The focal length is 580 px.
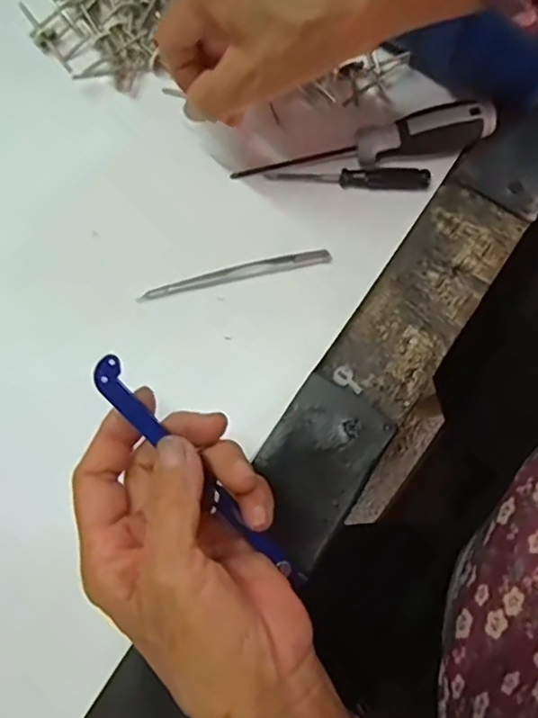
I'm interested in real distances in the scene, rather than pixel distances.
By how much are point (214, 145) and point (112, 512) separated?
0.222m

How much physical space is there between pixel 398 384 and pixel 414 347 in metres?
0.023

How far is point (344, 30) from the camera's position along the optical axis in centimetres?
23.6

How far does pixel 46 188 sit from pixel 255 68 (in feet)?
0.604

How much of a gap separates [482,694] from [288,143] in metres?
0.308

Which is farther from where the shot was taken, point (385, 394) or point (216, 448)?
point (385, 394)

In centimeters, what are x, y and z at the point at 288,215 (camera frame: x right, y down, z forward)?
(1.1, -8.3, 33.2)

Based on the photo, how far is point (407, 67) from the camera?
13.78 inches

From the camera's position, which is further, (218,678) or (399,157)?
(399,157)

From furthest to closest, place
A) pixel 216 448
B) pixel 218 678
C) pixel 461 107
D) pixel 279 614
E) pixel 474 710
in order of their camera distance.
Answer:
pixel 461 107 > pixel 474 710 > pixel 216 448 > pixel 279 614 > pixel 218 678

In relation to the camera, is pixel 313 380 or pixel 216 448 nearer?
pixel 216 448

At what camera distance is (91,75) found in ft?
1.145

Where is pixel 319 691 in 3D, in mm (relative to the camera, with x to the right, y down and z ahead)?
(18, 119, 205)

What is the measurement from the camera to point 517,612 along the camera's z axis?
28.0cm

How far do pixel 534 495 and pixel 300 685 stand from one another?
6.60 inches

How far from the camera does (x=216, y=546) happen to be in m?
0.239

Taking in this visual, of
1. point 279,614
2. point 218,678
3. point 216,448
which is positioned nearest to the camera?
point 218,678

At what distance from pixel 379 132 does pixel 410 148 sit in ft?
0.065

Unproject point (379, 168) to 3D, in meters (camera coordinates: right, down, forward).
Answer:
(0.063, -0.108, 0.328)

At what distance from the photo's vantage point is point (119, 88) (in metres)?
0.353

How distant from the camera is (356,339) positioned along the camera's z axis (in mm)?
313

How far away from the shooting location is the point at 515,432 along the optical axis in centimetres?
41.9

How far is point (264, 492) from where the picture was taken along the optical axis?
0.230 meters
